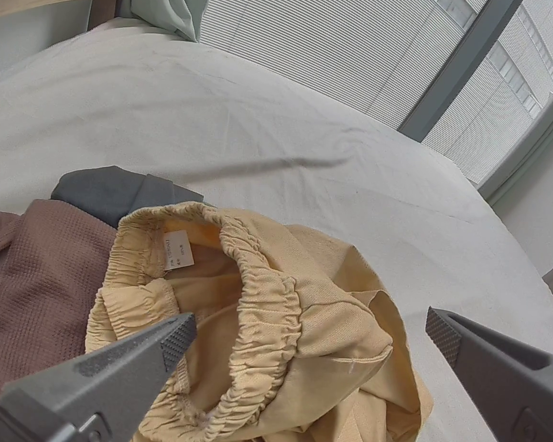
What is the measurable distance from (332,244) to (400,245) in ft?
0.845

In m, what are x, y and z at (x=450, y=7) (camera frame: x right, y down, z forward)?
(0.862, -1.069, 0.779)

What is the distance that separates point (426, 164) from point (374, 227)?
760mm

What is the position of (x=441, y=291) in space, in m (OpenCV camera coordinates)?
(0.296, 0.137, 0.388)

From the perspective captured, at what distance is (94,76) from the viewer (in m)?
0.375

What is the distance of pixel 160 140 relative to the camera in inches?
13.58

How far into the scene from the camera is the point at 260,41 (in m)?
0.882

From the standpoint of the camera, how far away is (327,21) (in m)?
0.840

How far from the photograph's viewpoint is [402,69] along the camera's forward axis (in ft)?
3.427

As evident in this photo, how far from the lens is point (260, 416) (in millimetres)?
100

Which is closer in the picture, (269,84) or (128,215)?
(128,215)

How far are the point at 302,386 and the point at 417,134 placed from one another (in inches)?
59.28

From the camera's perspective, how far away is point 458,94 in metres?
1.044

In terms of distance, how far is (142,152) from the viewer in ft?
1.026

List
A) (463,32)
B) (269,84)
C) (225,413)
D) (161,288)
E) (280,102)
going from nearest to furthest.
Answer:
(225,413), (161,288), (280,102), (269,84), (463,32)

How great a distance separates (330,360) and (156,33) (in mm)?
981

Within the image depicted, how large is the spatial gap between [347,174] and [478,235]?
0.559 m

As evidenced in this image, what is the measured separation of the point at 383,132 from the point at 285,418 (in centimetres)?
111.0

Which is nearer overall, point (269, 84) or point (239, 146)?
point (239, 146)

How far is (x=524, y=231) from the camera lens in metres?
1.350

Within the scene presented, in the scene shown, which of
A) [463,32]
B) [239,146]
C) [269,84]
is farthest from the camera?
[463,32]

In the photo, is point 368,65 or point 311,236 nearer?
point 311,236

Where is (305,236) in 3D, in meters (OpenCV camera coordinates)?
(0.027, 0.015, 0.236)
